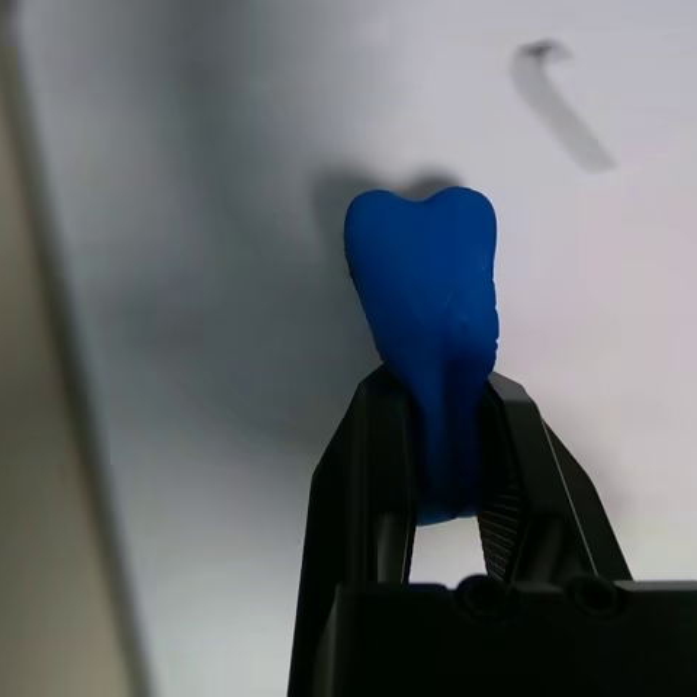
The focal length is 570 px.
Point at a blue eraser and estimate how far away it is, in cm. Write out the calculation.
Location: (421, 254)
Endpoints: (419, 201), (428, 522)
Span in pixels = sqrt((428 - 419)^2 + (522 - 201)^2) = 321 px
Physical span ≈ 6.7 cm
Distance = focal length * physical span / span in pixels = 570 * 6.7 / 321 = 11.9 cm
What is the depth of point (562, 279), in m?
0.155
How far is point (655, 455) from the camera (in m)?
0.164
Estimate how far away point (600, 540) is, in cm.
8.4
